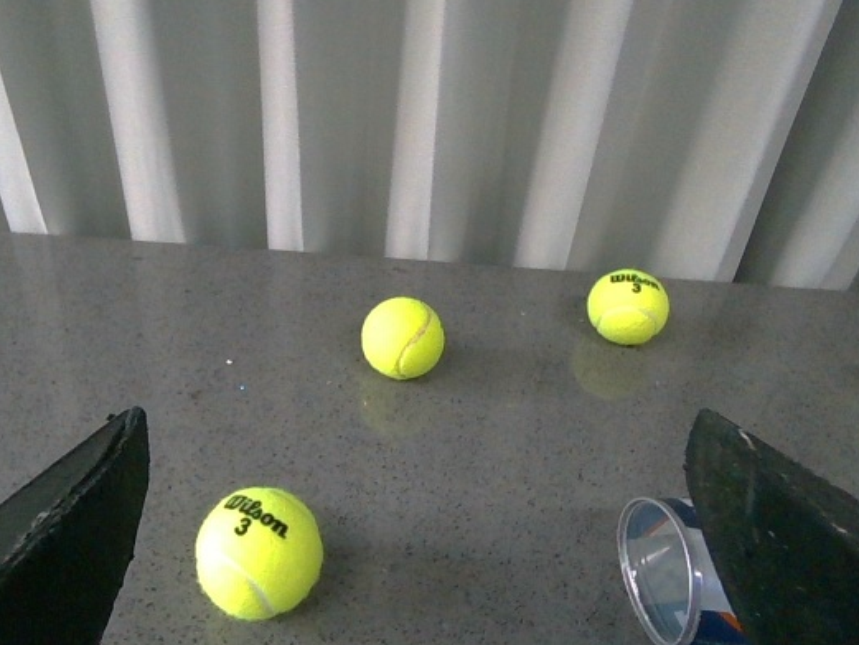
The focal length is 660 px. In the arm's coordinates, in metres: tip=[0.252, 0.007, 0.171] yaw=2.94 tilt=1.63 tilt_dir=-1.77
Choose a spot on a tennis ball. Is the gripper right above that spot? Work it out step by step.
Tennis ball: at (258, 551)
Going straight down, the gripper lands: below the image
Gap right in the image ≈ -0.052 m
Gap up in the image ≈ 0.158 m
Image right, in the arm's axes = (cos(yaw), sin(yaw)) = (cos(2.94), sin(2.94)) = (-0.980, 0.200)
Image up, in the arm's axes = (-sin(yaw), cos(yaw)) = (-0.200, -0.980)
Move = gap right × image right + gap up × image up = -0.052 × (-0.980, 0.200) + 0.158 × (-0.200, -0.980) = (0.019, -0.165) m
Target = tip + move = (0.252, 0.007) + (0.019, -0.165) = (0.271, -0.158) m
Distance to move = √(0.019² + (-0.165)²) = 0.166 m
Lined up (within 0.02 m)? 0.166 ≥ 0.02, so no
